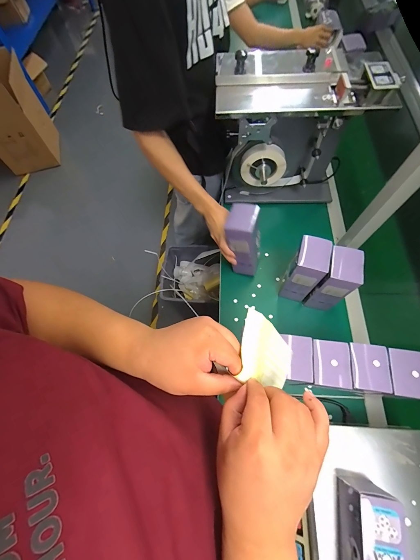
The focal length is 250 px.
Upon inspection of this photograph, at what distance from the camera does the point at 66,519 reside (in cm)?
16.5

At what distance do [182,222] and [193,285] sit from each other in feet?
0.984

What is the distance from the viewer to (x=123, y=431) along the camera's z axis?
227mm

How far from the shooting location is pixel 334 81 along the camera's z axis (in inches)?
22.29

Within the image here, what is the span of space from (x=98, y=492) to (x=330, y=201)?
2.906 ft

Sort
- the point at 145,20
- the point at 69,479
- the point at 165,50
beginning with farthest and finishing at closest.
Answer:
1. the point at 165,50
2. the point at 145,20
3. the point at 69,479

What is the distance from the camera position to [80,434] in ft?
0.650

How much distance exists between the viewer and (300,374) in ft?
1.484

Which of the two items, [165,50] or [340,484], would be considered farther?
[165,50]

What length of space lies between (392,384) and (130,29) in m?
0.769

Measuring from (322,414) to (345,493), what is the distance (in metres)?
0.328

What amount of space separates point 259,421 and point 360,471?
0.412 m

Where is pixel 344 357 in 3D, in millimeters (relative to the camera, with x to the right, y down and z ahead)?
(246, 143, 456)

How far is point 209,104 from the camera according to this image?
681 mm

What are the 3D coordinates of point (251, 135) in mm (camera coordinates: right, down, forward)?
(101, -353, 606)

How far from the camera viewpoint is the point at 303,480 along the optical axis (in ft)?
0.672

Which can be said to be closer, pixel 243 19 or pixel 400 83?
pixel 400 83

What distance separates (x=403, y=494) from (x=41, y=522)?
1.885 ft

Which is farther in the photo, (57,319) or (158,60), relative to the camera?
(158,60)

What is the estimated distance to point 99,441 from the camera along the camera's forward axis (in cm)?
20.6

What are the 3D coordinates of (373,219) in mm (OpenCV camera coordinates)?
(385, -143, 585)

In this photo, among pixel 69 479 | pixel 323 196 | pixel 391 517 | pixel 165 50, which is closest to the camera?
pixel 69 479

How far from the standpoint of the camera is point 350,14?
135.1 cm
